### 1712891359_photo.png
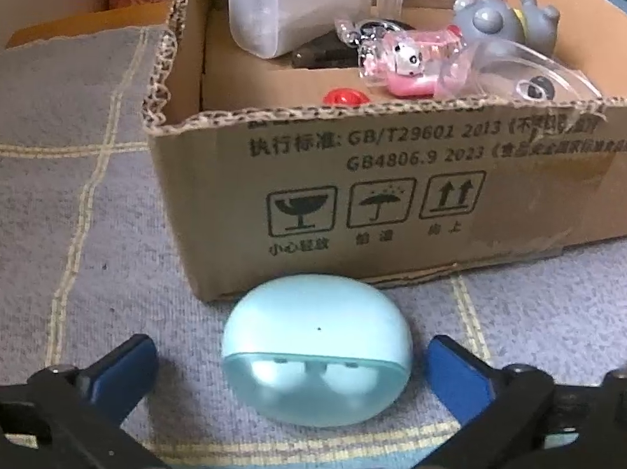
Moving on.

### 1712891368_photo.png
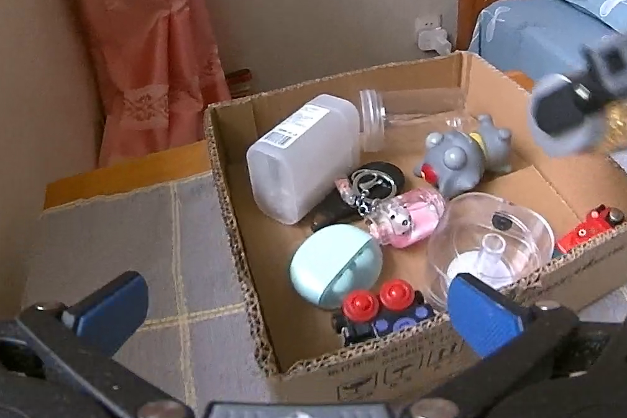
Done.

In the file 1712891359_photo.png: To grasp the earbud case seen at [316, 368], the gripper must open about 6 cm.
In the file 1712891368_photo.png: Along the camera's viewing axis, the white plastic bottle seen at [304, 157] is 31 cm out.
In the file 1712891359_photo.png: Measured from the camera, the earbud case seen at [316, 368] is 13 cm away.
